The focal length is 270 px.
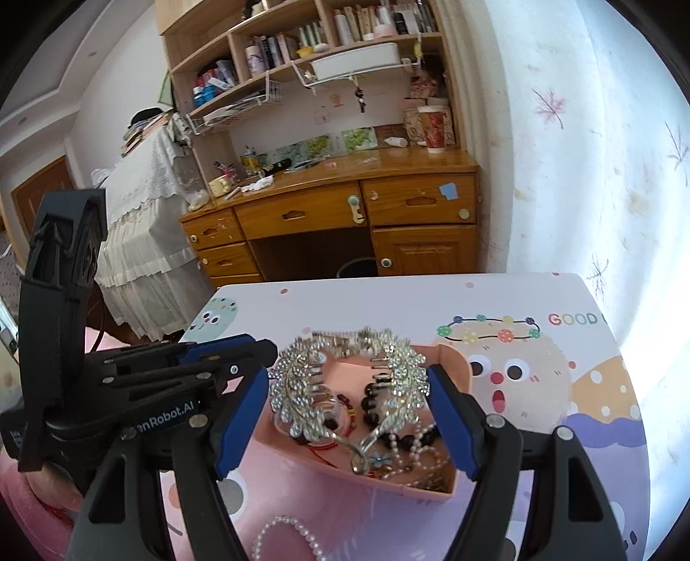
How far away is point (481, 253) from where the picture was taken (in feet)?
2.483

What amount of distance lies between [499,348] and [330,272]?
120.2 centimetres

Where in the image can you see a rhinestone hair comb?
[302,384]

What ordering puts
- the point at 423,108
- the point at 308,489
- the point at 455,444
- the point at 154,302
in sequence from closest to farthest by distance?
the point at 455,444 < the point at 308,489 < the point at 423,108 < the point at 154,302

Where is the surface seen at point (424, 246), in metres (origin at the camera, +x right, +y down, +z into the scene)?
(0.249, -0.162, 0.802)

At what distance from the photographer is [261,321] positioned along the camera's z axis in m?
0.390

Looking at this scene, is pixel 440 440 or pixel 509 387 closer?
pixel 440 440

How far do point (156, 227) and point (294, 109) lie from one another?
2.869 ft

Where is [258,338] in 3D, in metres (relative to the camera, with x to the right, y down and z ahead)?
(-0.126, 0.059, 0.361)

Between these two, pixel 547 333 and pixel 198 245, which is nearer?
pixel 547 333

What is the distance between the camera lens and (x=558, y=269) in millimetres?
350

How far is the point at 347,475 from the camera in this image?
16.2cm

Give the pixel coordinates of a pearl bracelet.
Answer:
(285,533)

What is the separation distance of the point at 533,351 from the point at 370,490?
0.223m

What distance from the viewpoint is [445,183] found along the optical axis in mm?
652

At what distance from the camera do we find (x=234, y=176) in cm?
121.5

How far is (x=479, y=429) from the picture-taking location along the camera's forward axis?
0.225 feet

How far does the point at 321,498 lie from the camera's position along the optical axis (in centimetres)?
18.1

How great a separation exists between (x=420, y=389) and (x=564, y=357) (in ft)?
0.776
